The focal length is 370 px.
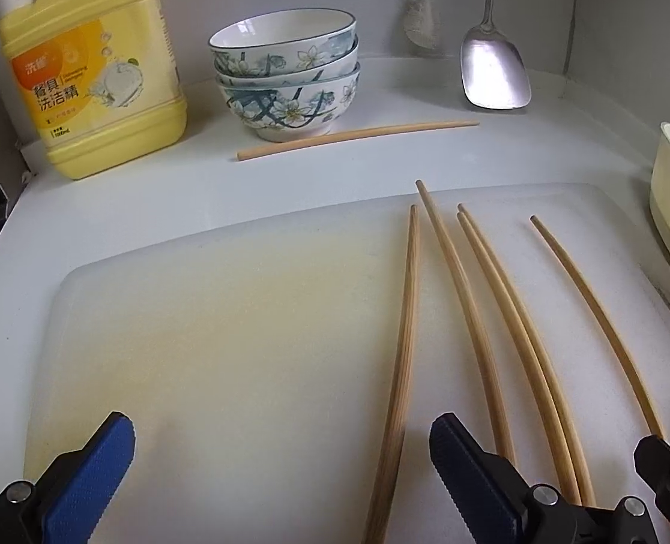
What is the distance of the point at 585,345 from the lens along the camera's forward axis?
0.14m

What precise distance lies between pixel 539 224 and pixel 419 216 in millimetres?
78

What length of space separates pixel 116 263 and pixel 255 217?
88mm

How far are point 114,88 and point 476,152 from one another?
0.996 feet

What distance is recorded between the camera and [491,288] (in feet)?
0.54

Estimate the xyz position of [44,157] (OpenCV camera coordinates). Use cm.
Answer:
(-31.4, -14.1, 30.1)

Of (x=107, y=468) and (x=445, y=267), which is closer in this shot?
(x=107, y=468)

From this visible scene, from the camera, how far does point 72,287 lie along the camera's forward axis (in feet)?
0.55

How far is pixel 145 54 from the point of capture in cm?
23.3

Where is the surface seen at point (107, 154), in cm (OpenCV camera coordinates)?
(-19.6, -11.2, 27.1)

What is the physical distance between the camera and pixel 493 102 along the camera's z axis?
1.154 ft

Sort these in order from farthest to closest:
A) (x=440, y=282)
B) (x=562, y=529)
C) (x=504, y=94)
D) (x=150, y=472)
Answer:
(x=504, y=94)
(x=440, y=282)
(x=150, y=472)
(x=562, y=529)

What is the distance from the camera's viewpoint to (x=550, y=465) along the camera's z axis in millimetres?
105

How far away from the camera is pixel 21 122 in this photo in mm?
271

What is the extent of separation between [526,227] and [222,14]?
0.33m

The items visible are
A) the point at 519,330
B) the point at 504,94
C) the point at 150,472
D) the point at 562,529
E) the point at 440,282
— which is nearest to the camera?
the point at 562,529

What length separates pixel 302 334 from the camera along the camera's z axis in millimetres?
147

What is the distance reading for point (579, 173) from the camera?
28.3cm

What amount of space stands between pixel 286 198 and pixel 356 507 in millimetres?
186

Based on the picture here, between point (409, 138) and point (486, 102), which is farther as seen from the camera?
point (486, 102)

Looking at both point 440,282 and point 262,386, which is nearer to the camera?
point 262,386

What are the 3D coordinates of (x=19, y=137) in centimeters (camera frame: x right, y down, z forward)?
(-34.3, -16.9, 28.1)

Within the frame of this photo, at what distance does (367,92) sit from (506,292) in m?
0.31
